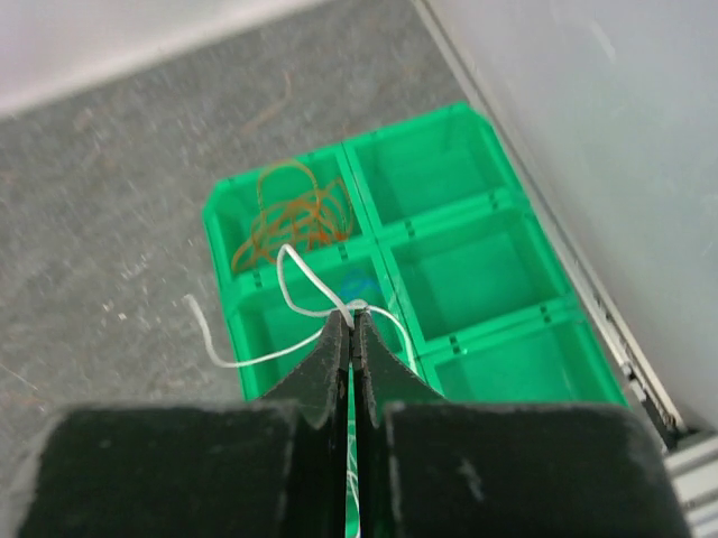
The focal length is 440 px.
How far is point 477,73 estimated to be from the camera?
587 mm

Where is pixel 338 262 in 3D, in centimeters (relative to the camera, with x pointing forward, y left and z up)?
(43.3, 1.9, 0.7)

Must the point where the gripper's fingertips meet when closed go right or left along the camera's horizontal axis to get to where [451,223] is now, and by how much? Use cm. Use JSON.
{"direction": "right", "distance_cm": 9.7}

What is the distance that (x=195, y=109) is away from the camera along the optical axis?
1.952 feet

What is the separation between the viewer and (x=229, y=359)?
49.3 cm

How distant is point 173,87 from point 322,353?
62.4 cm

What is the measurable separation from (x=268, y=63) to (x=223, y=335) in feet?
1.25

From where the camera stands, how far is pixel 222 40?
627 millimetres

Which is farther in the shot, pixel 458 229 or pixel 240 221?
pixel 240 221

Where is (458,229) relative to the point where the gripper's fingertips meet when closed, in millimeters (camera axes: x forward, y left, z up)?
(299, -106, 60)

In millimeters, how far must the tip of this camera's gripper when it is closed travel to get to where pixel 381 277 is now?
275

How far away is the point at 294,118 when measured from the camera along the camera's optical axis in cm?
57.9

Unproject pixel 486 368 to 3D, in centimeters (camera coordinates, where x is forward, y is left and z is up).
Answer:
(46.7, -13.8, -10.5)

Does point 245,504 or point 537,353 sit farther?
point 537,353

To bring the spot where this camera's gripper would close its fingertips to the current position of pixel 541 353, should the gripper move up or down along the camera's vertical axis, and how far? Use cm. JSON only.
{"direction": "down", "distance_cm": 7.2}

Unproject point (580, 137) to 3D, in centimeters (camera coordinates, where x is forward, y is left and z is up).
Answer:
(45.4, -23.3, 13.8)

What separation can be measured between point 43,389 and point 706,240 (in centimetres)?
68.3

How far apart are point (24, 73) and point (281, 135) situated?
1.231ft

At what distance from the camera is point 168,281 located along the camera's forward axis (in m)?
0.53

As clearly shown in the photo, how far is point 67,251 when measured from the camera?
1.795 ft

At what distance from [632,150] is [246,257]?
409 millimetres

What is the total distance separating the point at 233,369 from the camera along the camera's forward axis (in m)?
0.49

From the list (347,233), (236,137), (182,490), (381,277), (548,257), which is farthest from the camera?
(236,137)

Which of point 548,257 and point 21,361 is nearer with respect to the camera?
point 548,257

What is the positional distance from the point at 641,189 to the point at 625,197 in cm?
2.3

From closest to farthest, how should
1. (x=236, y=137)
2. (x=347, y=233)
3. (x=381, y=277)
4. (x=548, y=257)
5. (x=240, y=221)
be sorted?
(x=381, y=277) → (x=548, y=257) → (x=347, y=233) → (x=240, y=221) → (x=236, y=137)

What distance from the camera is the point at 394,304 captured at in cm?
41.4
